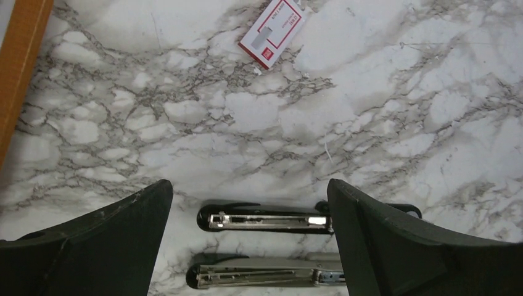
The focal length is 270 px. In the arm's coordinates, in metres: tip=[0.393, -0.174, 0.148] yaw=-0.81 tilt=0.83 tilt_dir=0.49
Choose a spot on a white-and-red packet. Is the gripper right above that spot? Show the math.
White-and-red packet: pixel (278, 24)
Going straight down, the gripper lands at: (220, 160)
Gap right in the image ≈ 0.059 m
Gap up in the image ≈ 0.137 m
Image right, in the arm's axes = (cos(yaw), sin(yaw)) = (cos(-0.81), sin(-0.81)) = (0.689, -0.724)
Image up, in the arm's axes = (-sin(yaw), cos(yaw)) = (0.724, 0.689)
Move = gap right * image right + gap up * image up = 0.059 * (0.689, -0.724) + 0.137 * (0.724, 0.689) = (0.140, 0.052) m
Goal = tip + move = (0.393, -0.174) + (0.140, 0.052) = (0.533, -0.122) m
Length of the move = sqrt(0.140^2 + 0.052^2) = 0.149 m
Lined up (within 0.02 m)? 0.149 >= 0.02, so no
